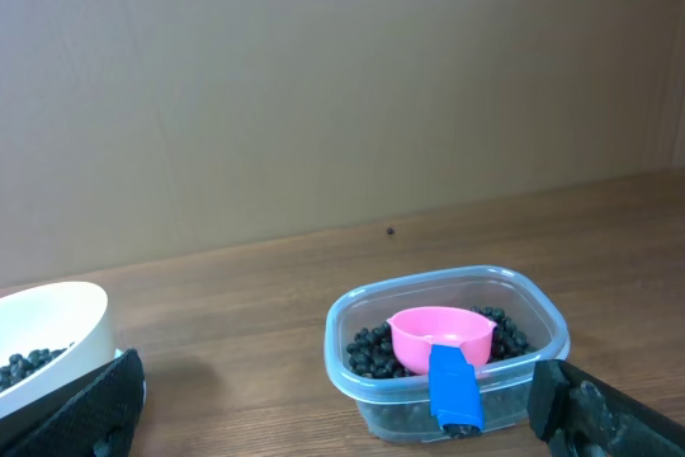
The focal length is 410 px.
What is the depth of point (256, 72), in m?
0.55
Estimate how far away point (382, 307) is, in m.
0.34
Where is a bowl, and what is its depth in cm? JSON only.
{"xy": [18, 349], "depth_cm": 37.6}
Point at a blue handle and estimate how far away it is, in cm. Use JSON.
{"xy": [456, 386], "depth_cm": 20.8}
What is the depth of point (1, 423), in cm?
6.2
